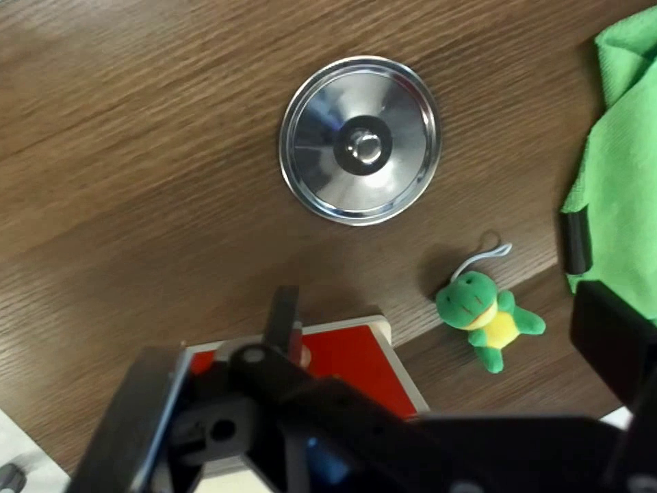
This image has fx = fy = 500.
The width across the shiny metal lid @ 361,135 works out to 94 mm.
The scene depth at the shiny metal lid @ 361,135 is 284 mm.
Measured from the camera, the green doll @ 477,309 is 311 mm away.
